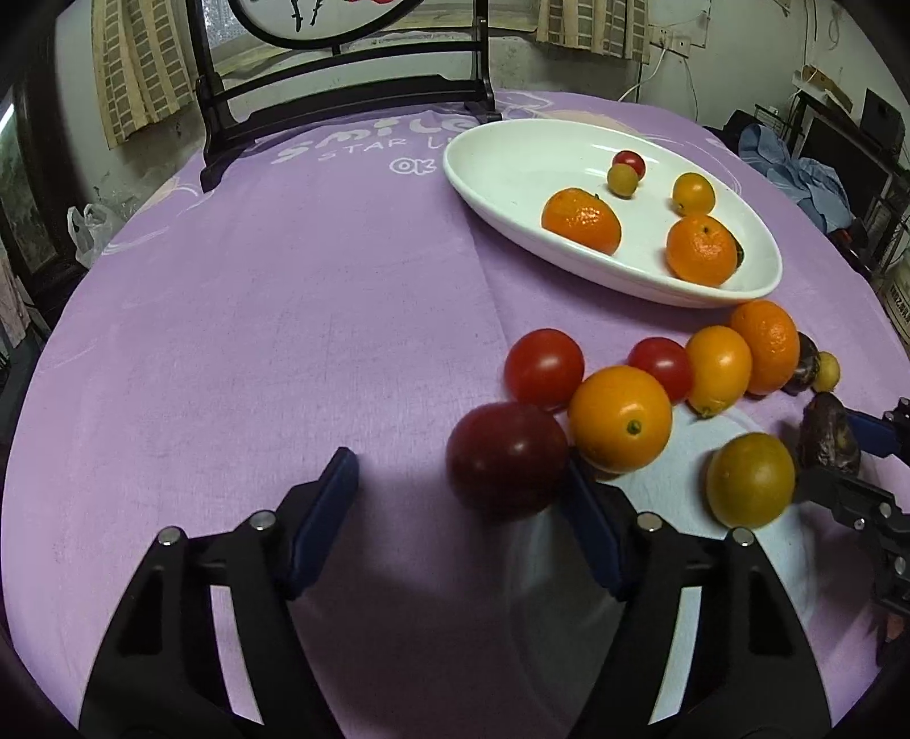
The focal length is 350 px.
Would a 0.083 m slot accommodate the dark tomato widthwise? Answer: Yes
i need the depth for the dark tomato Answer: About 0.091 m
